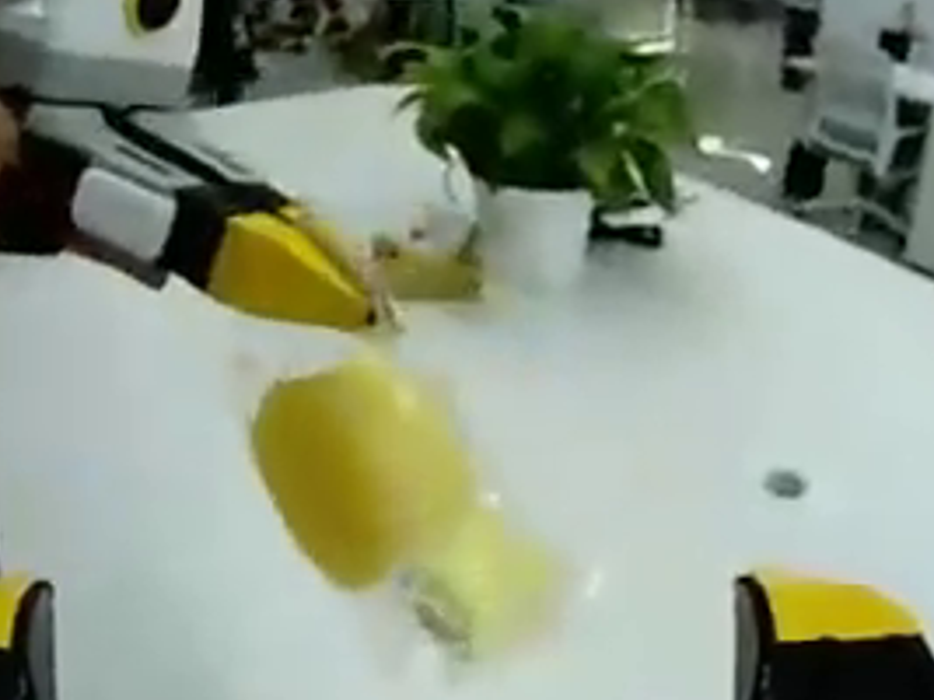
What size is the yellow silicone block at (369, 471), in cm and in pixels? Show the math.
True size ≈ 6.4 cm
Edges: (320, 373), (411, 555)
Apparent size = √((411 - 320)² + (555 - 373)²) = 203 px
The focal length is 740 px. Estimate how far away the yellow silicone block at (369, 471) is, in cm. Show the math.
Distance = focal length · true size / apparent size = 740 · 6.4 / 203 = 23.3 cm
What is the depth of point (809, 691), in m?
0.063
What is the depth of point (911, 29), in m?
4.305
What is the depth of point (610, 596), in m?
0.463
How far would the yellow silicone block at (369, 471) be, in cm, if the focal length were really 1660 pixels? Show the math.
Distance = focal length · true size / apparent size = 1660 · 6.4 / 203 = 52.3 cm
